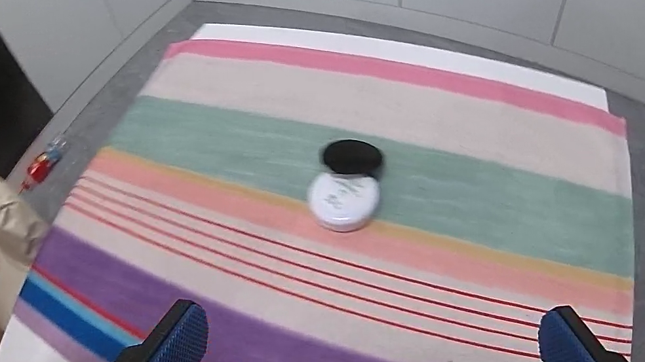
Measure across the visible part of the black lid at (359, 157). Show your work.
Actual span ≈ 5.3 cm
Endpoints: (321, 155), (382, 159)
Span in the image = sqrt((382 - 321)^2 + (159 - 155)^2) = 61 px
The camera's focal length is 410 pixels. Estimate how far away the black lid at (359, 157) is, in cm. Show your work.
Distance from the camera = focal length * actual span / span in the image = 410 * 5.3 / 61 = 35.6 cm
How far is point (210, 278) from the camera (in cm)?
31.1
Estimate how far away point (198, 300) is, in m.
0.30
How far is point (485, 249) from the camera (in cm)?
31.7
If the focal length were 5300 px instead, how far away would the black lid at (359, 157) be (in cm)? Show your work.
Distance from the camera = focal length * actual span / span in the image = 5300 * 5.3 / 61 = 460.5 cm
